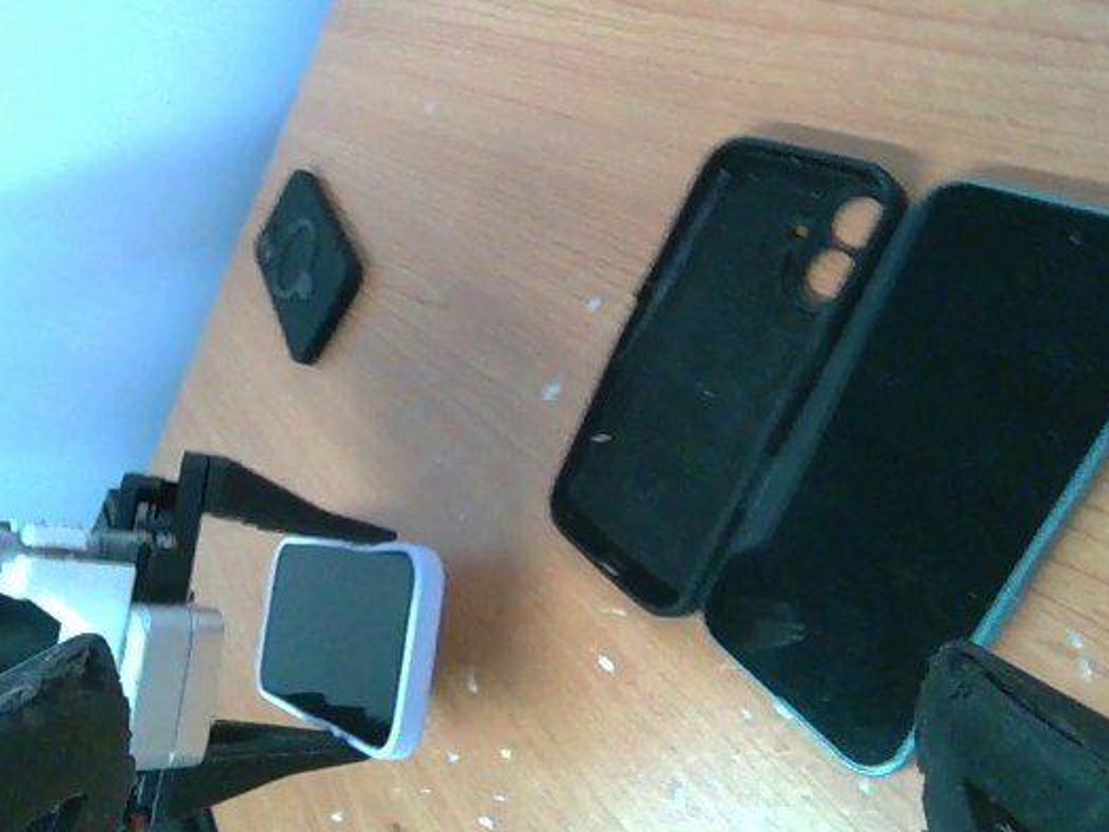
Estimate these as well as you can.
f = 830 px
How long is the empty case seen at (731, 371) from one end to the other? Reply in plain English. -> 0.15 metres end to end.
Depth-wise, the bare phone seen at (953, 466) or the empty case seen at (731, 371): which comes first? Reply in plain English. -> The bare phone is the nearer one.
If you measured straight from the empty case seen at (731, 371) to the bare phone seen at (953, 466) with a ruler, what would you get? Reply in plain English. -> Approximately 0.08 metres.
